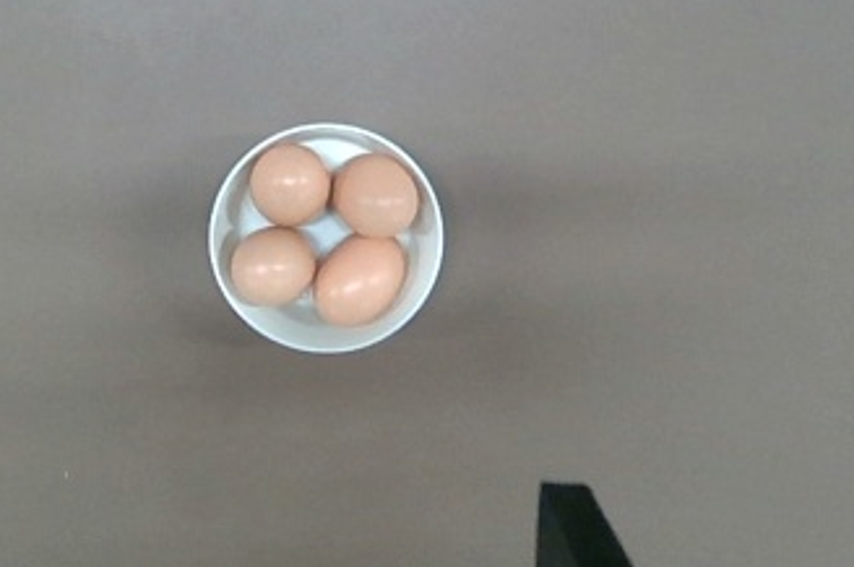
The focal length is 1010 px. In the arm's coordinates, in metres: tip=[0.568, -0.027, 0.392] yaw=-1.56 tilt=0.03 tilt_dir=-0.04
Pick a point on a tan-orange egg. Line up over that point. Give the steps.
Tan-orange egg: at (290, 178)
Spot straight below the gripper: (287, 197)
Gap right in the image ~ 0.002 m
Gap up in the image ~ 0.010 m
Image right, in the arm's axes = (cos(yaw), sin(yaw)) = (cos(-1.56), sin(-1.56)) = (0.011, -1.000)
Image up, in the arm's axes = (-sin(yaw), cos(yaw)) = (1.000, 0.011)
Move = gap right * image right + gap up * image up = 0.002 * (0.011, -1.000) + 0.010 * (1.000, 0.011) = (0.010, -0.002) m
Target = tip + move = (0.568, -0.027) + (0.010, -0.002) = (0.578, -0.029) m
Distance to move = sqrt(0.010**2 + (-0.002)**2) = 0.010 m
Already lined up (within 0.02 m)? 0.010 < 0.02, so yes
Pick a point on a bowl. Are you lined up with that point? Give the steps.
Bowl: at (290, 326)
Spot straight below the gripper: (287, 197)
Gap right in the image ~ 0.000 m
Gap up in the image ~ -0.070 m
Image right, in the arm's axes = (cos(yaw), sin(yaw)) = (cos(-1.56), sin(-1.56)) = (0.011, -1.000)
Image up, in the arm's axes = (-sin(yaw), cos(yaw)) = (1.000, 0.011)
Move = gap right * image right + gap up * image up = 0.000 * (0.011, -1.000) + (-0.070) * (1.000, 0.011) = (-0.070, -0.001) m
Target = tip + move = (0.568, -0.027) + (-0.070, -0.001) = (0.498, -0.028) m
Distance to move = sqrt((-0.070)**2 + (-0.001)**2) = 0.070 m
Lined up (within 0.02 m)? 0.070 >= 0.02, so no
